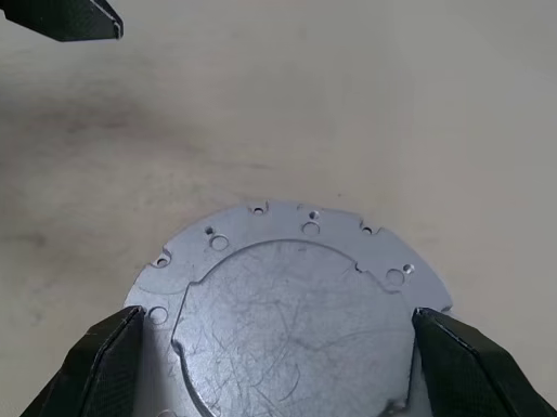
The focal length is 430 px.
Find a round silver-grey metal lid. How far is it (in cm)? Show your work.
Position in the image: (282, 406)
Endpoints: (142, 360), (417, 360)
Size in the image = 417 - 142 = 275 px
Physical size ≈ 6.3 cm
Depth = focal length × physical size / size in the image = 430 × 6.3 / 275 = 9.9 cm
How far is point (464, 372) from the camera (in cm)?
7.9
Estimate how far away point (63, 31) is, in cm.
15.5
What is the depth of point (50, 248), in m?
0.16
